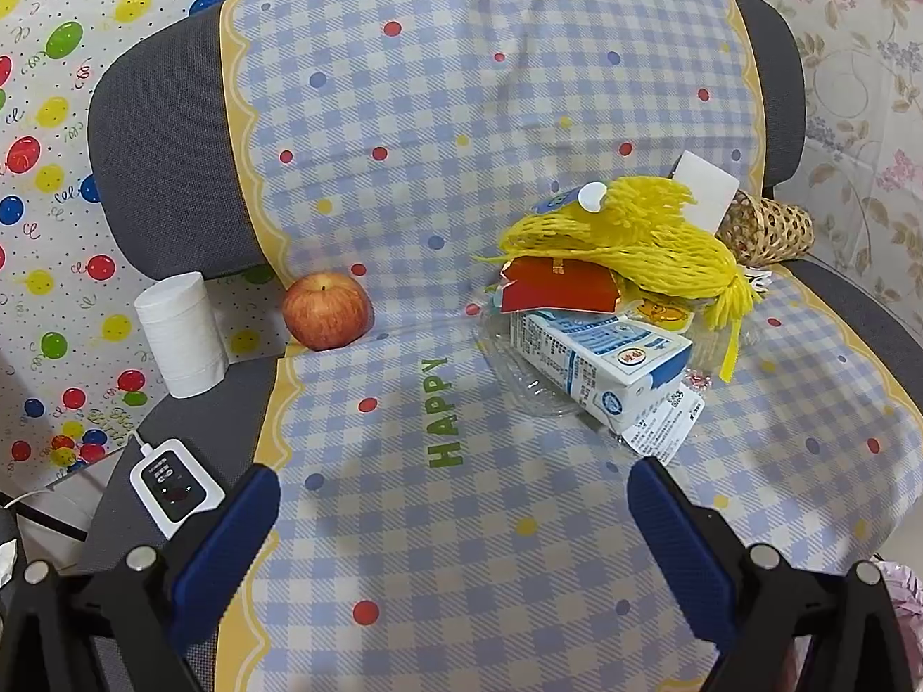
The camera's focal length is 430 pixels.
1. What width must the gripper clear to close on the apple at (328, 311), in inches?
Roughly 3.2 in.
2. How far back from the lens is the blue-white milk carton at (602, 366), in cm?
The blue-white milk carton at (602, 366) sits about 22.3 cm away.
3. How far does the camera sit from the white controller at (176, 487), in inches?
Approximately 10.5 in.
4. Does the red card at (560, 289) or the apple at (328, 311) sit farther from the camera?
Looks like the apple.
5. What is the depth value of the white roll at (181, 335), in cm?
Its depth is about 34.1 cm.
